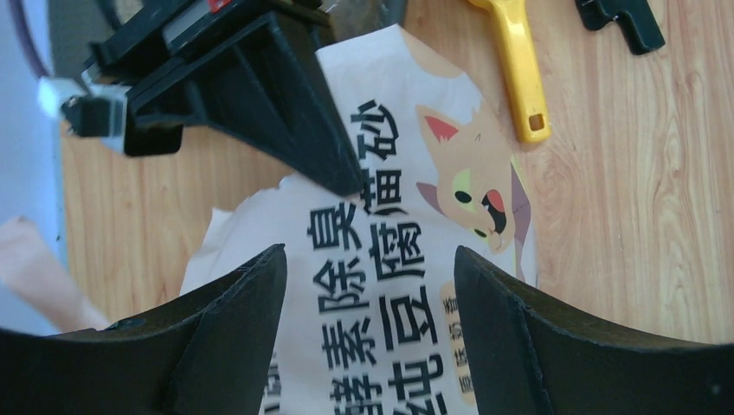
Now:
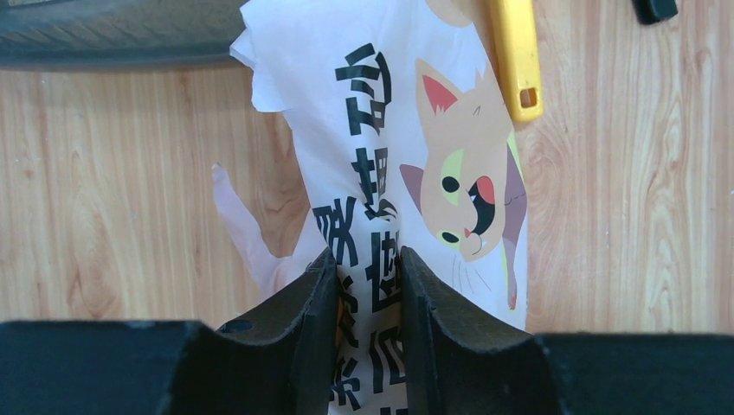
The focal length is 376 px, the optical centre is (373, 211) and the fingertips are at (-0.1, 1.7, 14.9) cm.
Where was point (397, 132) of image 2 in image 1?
[408, 158]
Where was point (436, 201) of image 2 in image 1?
[455, 209]
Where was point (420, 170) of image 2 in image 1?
[433, 186]
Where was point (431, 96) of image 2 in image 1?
[434, 130]
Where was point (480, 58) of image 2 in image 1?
[475, 98]
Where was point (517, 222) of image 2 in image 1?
[524, 227]
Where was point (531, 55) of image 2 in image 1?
[536, 87]
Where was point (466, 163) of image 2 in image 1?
[474, 180]
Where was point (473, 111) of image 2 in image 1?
[475, 139]
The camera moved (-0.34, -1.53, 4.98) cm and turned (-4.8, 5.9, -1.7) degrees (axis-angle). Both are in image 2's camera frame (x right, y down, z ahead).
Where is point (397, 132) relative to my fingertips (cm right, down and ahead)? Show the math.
In image 1: (408, 158)
Lens distortion: too large to triangulate
Depth ≈ 14.2 cm
Right of the camera = (x - centre x) · depth / focal length = (397 - 373) · 14.2 / 376 = 0.9 cm
Down from the camera = (y - centre y) · depth / focal length = (132 - 211) · 14.2 / 376 = -3.0 cm
From the fingertips = (right, down, depth) - fingertips = (0.9, -3.0, 14.2) - (-0.1, 1.7, 14.9) = (1.0, -4.7, -0.7) cm
Between the fingers? no
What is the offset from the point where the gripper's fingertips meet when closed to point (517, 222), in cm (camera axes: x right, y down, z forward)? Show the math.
In image 1: (524, 227)
Lens distortion: small
With the camera's turn undone = (524, 227) rotated by (4.8, -5.9, 1.7) degrees = (481, 199)
Parallax in x = 481 - 517 = -36 px
Pixels from centre = 481 - 373 = 108 px
Depth = (focal length · move right - pixels from centre · move ahead) / parallax = (376 · (-0.34) - 108 · 4.98) / (-36) = (-127.84 - 537.84) / (-36) = -665.68 / (-36) = 18.5 cm
Right of the camera = (x - centre x) · depth / focal length = (517 - 373) · 18.5 / 376 = 7.1 cm
Down from the camera = (y - centre y) · depth / focal length = (222 - 211) · 18.5 / 376 = 0.5 cm
From the fingertips = (right, down, depth) - fingertips = (7.1, 0.5, 18.5) - (-0.1, 1.7, 14.9) = (7.2, -1.2, 3.6) cm
Between the fingers? no
